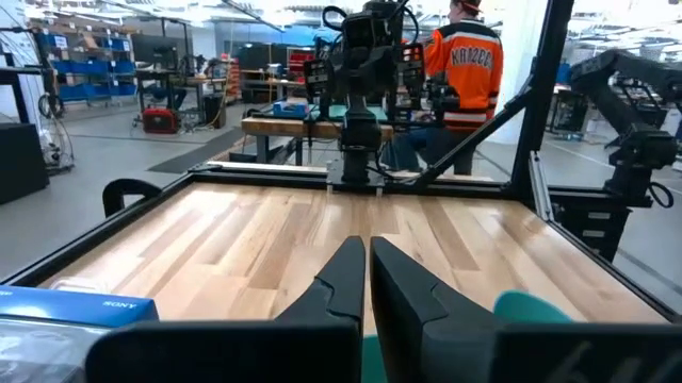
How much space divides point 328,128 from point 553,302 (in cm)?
143.6

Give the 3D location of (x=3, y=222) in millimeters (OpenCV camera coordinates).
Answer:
(-2309, 195, 2323)

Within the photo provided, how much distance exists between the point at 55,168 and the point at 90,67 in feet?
7.537

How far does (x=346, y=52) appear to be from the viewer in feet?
1.862

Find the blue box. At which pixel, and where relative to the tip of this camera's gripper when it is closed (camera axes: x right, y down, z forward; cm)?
(75, 309), offset (-23.2, 7.6, 17.2)

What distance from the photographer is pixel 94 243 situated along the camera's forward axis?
0.487 m

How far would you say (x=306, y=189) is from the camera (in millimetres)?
773

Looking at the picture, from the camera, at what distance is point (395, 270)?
8.0cm

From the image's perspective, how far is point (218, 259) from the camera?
0.479 metres

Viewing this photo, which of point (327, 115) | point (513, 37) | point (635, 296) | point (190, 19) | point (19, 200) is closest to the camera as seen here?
point (635, 296)

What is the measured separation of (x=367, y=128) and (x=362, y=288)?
67.6 cm

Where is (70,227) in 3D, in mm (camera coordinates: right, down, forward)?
(-1848, 224, 2314)

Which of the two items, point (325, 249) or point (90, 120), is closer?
point (325, 249)

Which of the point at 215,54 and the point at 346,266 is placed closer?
the point at 346,266

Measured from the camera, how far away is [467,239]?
569 mm

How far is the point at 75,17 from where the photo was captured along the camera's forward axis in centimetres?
461.4

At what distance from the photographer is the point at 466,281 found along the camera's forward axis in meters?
0.455

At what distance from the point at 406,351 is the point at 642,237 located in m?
3.415
